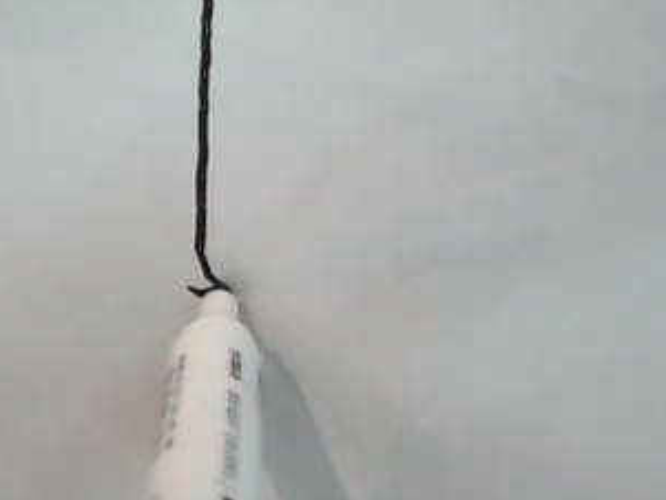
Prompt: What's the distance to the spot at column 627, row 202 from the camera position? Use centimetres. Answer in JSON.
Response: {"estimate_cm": 12.6}

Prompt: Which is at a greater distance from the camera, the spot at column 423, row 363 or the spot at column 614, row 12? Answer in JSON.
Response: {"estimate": "spot at column 423, row 363"}

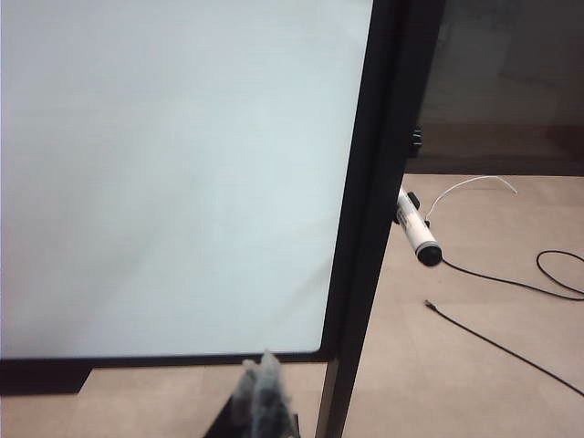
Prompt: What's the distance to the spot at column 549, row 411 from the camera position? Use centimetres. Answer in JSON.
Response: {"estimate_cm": 108.7}

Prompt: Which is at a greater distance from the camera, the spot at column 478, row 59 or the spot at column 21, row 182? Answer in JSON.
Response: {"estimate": "spot at column 478, row 59"}

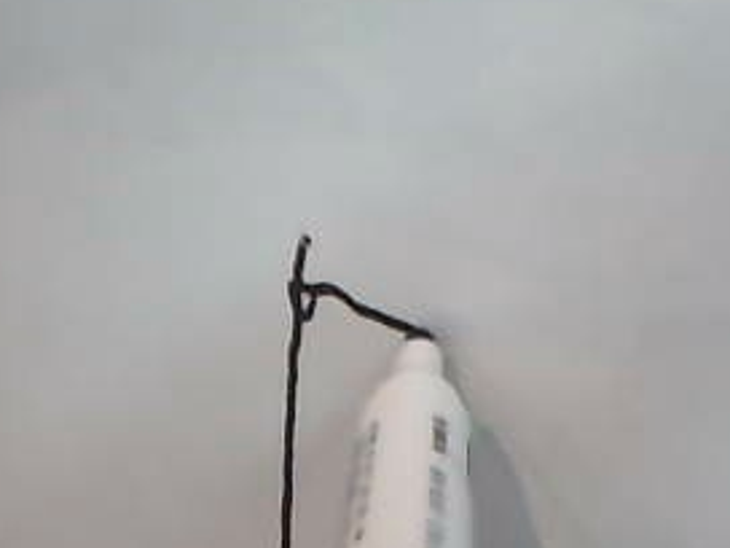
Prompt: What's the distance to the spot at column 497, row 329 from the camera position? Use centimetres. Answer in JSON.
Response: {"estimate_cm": 17.4}

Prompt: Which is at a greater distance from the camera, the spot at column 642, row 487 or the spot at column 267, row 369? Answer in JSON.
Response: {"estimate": "spot at column 267, row 369"}

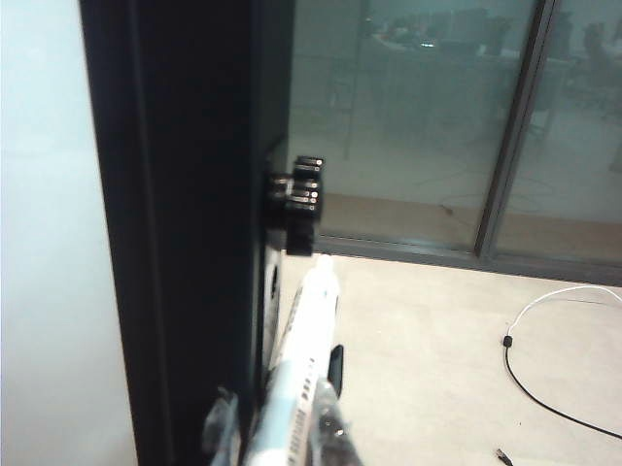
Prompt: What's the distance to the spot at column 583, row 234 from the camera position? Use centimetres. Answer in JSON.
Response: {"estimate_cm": 170.2}

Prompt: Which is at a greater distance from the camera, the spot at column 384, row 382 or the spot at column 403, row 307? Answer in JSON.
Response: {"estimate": "spot at column 403, row 307"}

